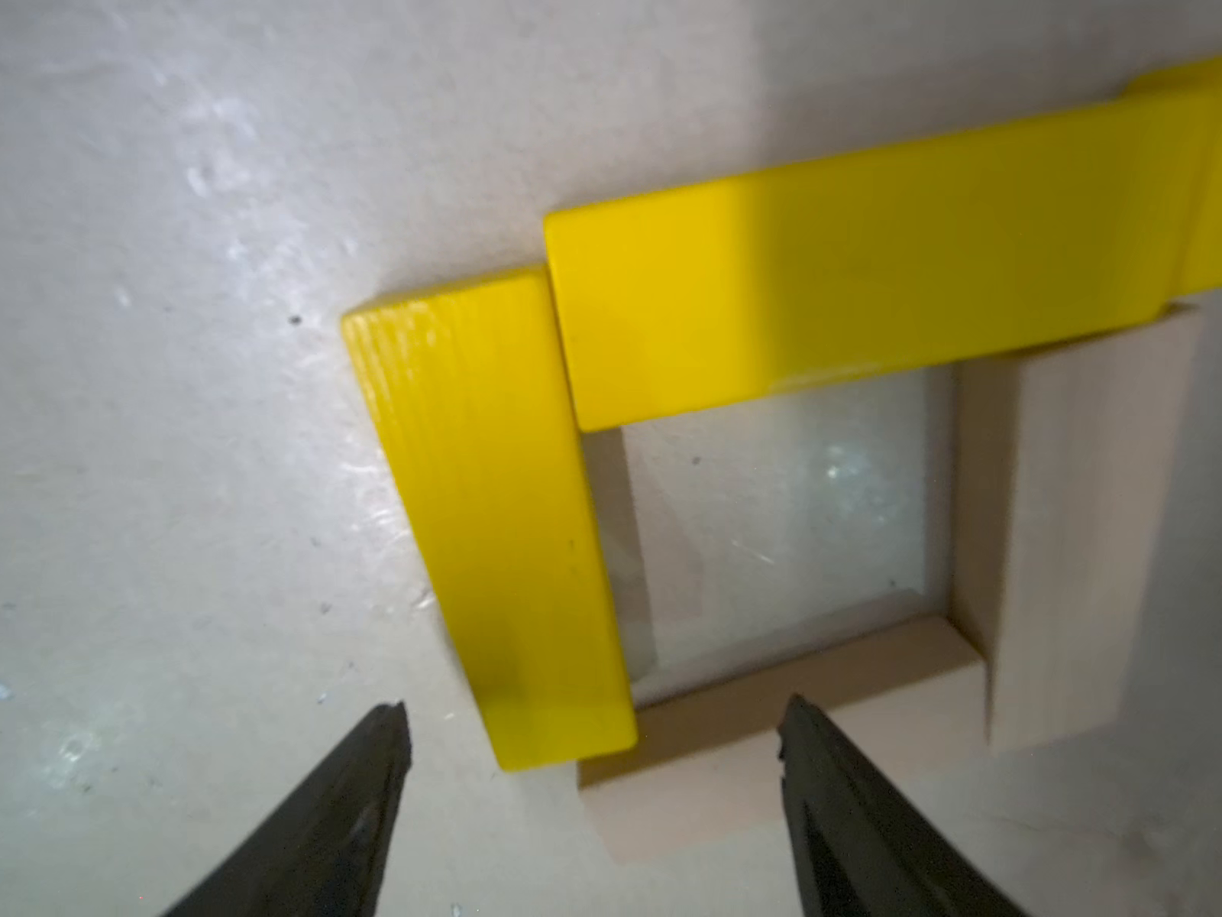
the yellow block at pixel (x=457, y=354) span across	0.030 m
